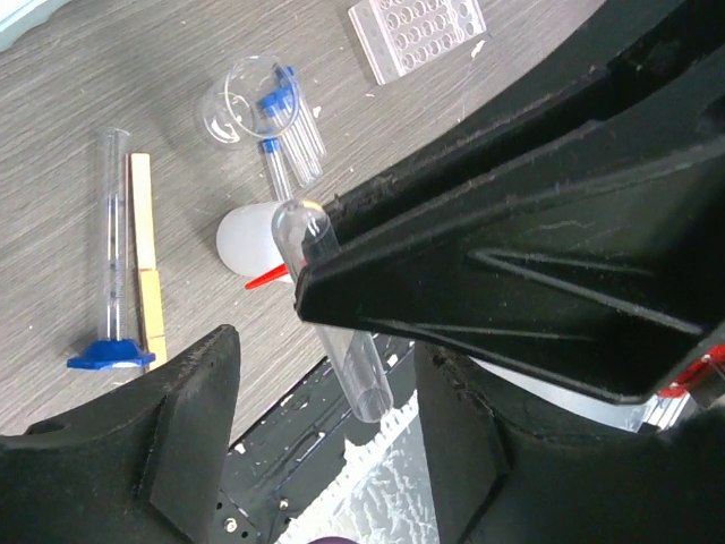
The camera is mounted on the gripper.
### What is the distance between the camera and the spot at column 444, row 294? Use millimetres. Answer in a sentence.
Looking through the camera, the spot at column 444, row 294 is about 101 mm away.

### Is the spot at column 515, row 30 farther from the camera than the spot at column 710, row 382? (yes/no)
Yes

### Depth of the spot at column 526, row 194 from the viewer? Use millimetres. Answer in a sentence.
As far as I can tell, the spot at column 526, row 194 is 87 mm from the camera.

### Find the distance between the spot at column 180, row 302 and the camera. Use millimetres. Answer in a sentence.
Along the camera's viewing axis, the spot at column 180, row 302 is 383 mm out.

### Compute the depth of the spot at column 266, row 260 in camera coordinates. Use millimetres. Answer in a sentence.
From the viewpoint of this photo, the spot at column 266, row 260 is 332 mm away.

